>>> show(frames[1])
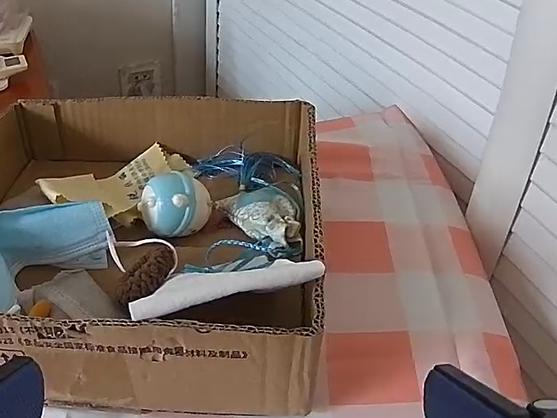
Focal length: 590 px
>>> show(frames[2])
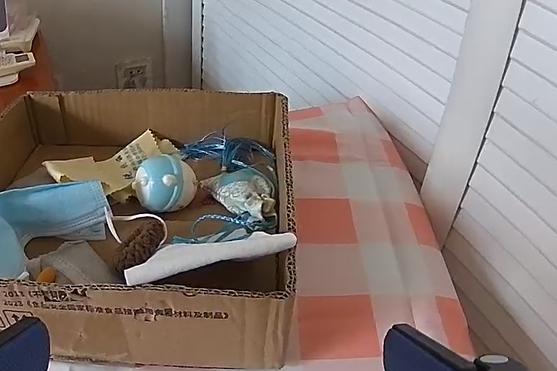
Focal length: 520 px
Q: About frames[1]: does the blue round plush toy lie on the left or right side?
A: left
